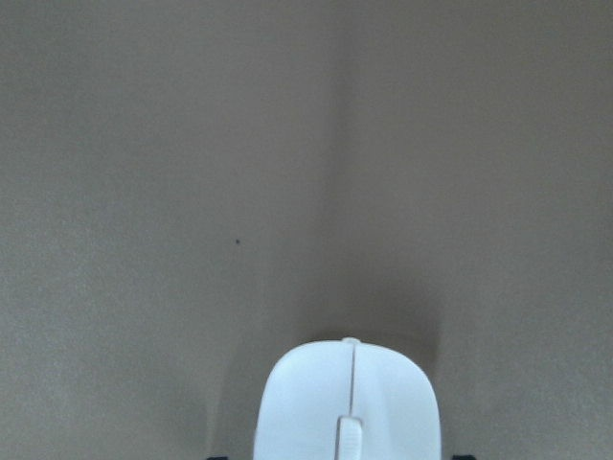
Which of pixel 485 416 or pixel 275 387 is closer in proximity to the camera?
pixel 275 387

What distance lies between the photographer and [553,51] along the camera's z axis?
14.6 cm

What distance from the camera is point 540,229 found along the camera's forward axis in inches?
6.05

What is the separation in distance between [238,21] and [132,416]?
15.1 centimetres

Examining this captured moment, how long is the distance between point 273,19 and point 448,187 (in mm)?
83

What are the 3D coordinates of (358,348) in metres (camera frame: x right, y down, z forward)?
(0.016, 0.037, 0.140)

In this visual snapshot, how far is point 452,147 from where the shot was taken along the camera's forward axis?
0.499ft

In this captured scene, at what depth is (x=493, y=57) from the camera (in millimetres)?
148

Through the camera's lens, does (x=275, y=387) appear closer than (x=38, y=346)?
Yes

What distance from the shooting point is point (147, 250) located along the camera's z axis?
16.4cm

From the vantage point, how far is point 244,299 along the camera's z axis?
164 mm

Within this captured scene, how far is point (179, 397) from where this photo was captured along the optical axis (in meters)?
0.17

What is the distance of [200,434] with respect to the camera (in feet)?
0.56

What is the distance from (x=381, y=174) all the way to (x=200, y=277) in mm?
75

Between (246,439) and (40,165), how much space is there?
0.13 metres

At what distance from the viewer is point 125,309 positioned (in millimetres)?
168

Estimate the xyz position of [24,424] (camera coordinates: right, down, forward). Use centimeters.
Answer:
(-11.3, 7.7, 17.7)

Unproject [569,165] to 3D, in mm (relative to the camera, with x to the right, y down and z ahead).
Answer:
(89, -23, 150)

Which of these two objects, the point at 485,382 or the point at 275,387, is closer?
the point at 275,387

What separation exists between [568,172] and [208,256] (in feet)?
0.42

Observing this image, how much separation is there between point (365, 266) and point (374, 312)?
0.02 m
